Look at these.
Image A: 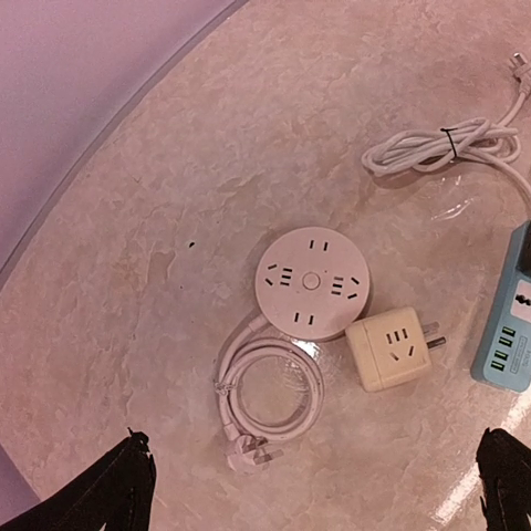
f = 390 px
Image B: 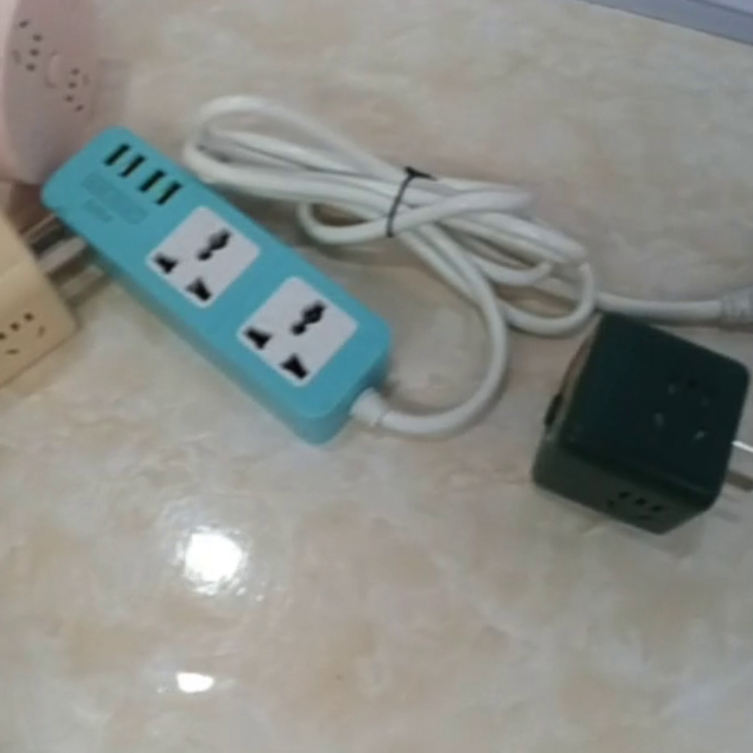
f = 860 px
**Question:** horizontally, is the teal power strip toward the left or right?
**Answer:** left

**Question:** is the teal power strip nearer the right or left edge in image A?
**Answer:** right

